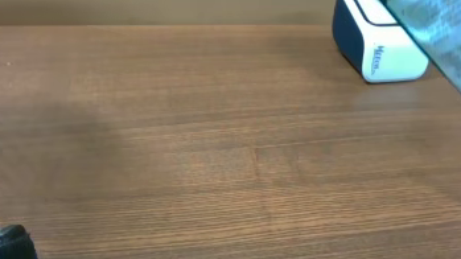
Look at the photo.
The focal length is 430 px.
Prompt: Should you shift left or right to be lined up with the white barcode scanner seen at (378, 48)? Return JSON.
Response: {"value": "right"}

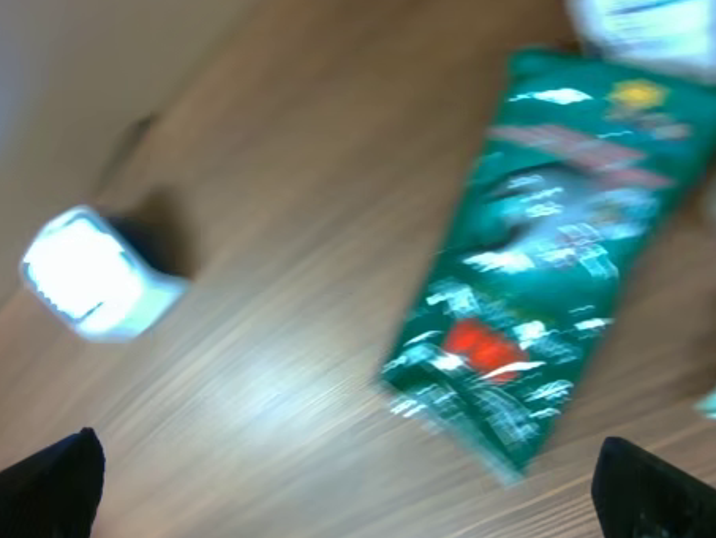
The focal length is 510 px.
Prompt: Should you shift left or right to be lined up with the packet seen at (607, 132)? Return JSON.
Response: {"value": "right"}

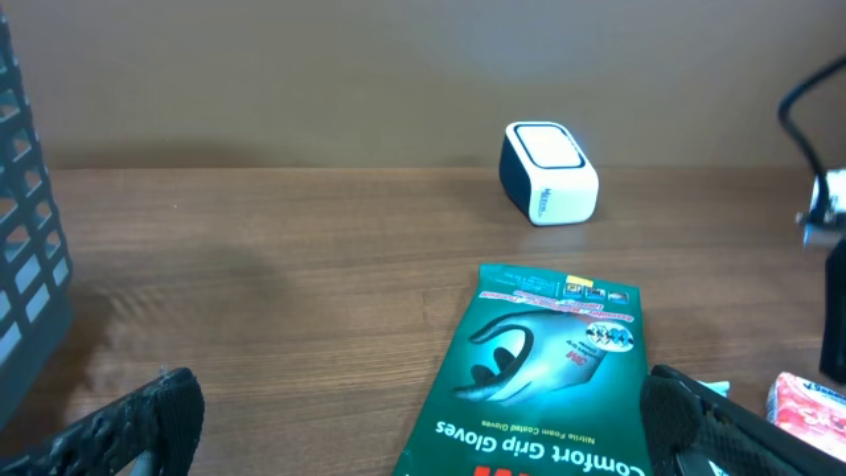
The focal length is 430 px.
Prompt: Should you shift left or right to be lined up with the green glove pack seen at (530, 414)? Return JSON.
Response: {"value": "right"}

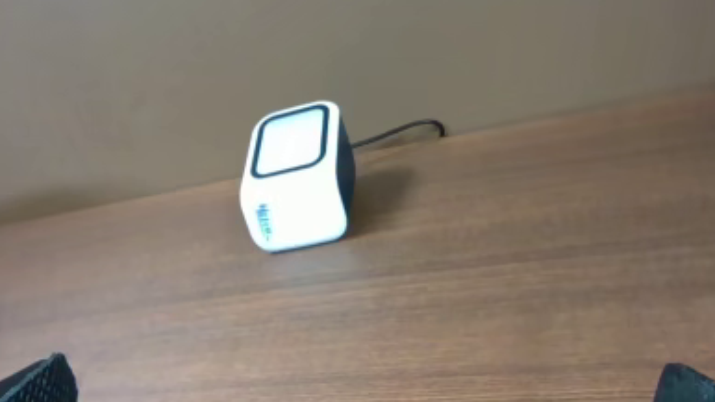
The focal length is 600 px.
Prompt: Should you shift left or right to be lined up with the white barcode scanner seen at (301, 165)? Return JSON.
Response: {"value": "left"}

